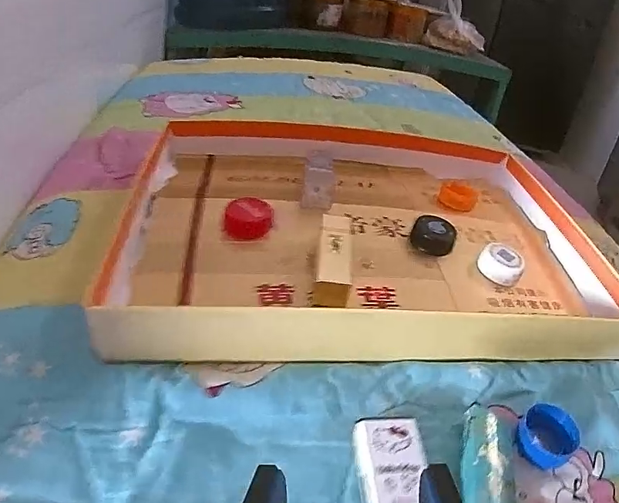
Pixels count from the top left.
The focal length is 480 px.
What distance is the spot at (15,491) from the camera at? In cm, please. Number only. 14.1
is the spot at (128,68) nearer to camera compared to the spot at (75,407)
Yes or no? no
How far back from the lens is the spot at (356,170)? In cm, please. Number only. 38.7
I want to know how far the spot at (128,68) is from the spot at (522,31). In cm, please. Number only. 180.7
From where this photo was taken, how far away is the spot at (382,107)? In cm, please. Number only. 57.3
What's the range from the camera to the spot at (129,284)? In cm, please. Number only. 24.1
